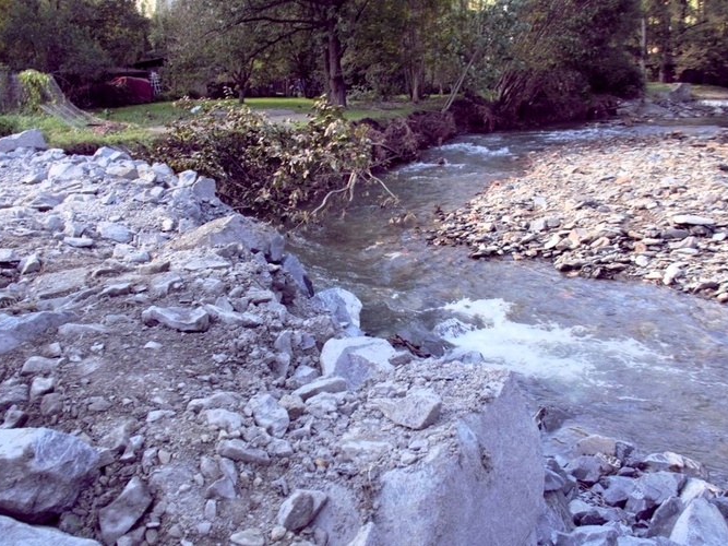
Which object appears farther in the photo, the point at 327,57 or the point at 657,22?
the point at 657,22

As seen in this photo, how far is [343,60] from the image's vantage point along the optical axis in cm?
2284

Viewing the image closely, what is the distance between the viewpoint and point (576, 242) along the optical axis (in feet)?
32.1

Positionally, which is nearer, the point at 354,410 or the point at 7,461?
the point at 7,461

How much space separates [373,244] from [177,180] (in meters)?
3.53

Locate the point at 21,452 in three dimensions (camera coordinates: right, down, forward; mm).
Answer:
(-1321, 692, 2472)

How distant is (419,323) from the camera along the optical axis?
7494 millimetres

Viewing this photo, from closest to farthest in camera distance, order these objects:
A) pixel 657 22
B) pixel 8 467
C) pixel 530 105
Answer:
pixel 8 467 → pixel 530 105 → pixel 657 22

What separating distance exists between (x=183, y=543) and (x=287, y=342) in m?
1.89

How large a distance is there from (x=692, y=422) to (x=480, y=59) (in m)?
18.0

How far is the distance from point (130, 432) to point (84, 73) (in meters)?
20.2

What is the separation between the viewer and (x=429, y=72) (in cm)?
2376

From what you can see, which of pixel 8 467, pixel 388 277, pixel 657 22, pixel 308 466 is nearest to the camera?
pixel 8 467

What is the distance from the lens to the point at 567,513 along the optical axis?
3.49 meters

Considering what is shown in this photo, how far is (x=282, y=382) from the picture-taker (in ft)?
12.3

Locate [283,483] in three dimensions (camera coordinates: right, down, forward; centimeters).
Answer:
(-35, 92, 279)

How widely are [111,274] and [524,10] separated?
2117 cm

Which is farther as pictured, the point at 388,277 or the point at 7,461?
the point at 388,277

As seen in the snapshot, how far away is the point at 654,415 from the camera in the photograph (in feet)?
18.0

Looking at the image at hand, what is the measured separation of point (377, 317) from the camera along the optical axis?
25.1ft

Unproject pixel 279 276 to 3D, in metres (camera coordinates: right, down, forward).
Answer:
(-0.83, 0.04, 6.24)

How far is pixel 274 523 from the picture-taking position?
2606 millimetres

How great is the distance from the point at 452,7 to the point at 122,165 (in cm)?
1620
